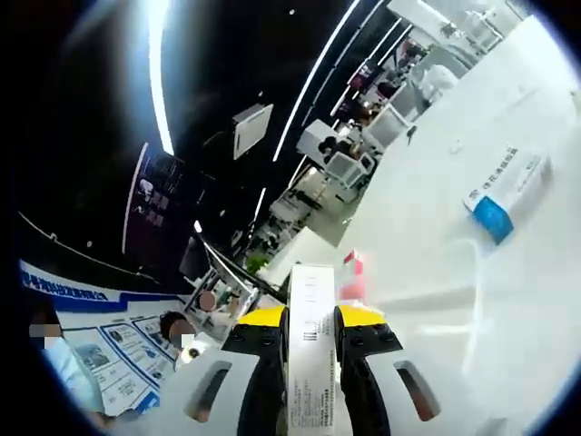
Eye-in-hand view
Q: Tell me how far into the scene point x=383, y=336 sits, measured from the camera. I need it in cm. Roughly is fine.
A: 7 centimetres
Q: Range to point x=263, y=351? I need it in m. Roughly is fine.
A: 0.06 metres
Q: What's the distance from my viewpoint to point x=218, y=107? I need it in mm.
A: 2129 millimetres
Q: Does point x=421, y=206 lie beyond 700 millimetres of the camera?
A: no
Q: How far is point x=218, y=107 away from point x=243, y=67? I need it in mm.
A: 676 millimetres
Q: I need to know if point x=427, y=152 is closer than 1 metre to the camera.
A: yes
